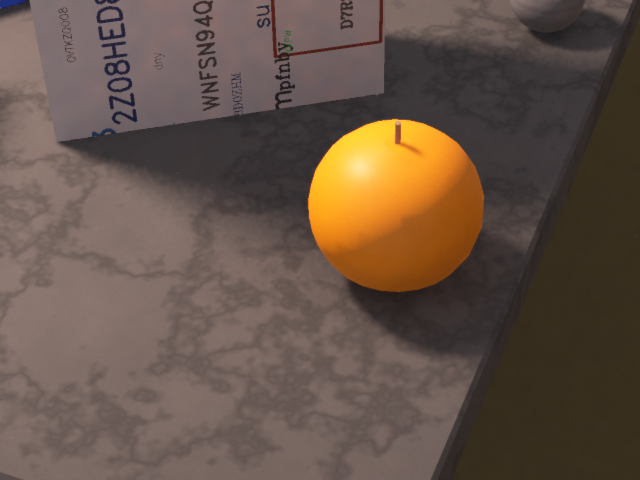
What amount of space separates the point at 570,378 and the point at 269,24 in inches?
36.94

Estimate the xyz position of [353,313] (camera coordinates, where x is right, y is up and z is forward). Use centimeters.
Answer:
(1.4, -3.1, 58.2)

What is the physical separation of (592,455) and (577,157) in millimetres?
806

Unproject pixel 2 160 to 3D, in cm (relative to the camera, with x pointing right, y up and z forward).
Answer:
(-15.4, 3.9, 66.3)

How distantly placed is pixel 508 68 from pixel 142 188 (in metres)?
0.20

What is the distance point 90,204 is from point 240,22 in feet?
0.37

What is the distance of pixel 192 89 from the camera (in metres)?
0.67

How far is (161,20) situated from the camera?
63.8 centimetres

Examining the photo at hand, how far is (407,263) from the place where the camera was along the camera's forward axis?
21.78 inches

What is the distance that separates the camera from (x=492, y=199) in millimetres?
635

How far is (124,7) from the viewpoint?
62.9 cm

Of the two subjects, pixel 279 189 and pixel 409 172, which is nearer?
pixel 409 172

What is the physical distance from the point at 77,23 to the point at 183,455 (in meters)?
0.22

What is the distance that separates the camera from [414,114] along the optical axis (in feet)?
2.24

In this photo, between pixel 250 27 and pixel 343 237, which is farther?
pixel 250 27

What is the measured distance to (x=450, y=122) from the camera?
678mm

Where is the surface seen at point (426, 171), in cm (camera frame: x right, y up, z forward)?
(4.3, 2.8, 54.9)

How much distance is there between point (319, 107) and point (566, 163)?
12.7 centimetres

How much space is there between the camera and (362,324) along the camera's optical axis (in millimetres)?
577

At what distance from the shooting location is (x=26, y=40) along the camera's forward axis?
73.8 centimetres

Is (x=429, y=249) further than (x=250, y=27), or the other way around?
(x=250, y=27)
